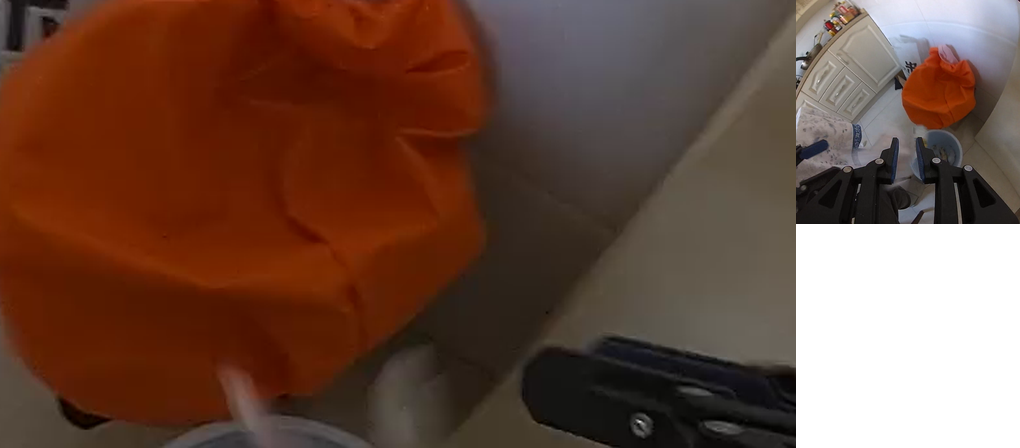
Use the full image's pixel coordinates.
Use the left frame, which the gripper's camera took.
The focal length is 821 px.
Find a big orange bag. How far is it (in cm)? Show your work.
Location: (227, 179)
Edges: (88, 9), (388, 339)
Size in pixels = sqrt((388 - 88)^2 + (339 - 9)^2) = 446 px
Real size: about 30.3 cm
Depth = focal length * real size / size in pixels = 821 * 30.3 / 446 = 55.8 cm
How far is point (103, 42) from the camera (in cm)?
49.4
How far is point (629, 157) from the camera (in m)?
0.57
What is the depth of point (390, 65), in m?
0.53
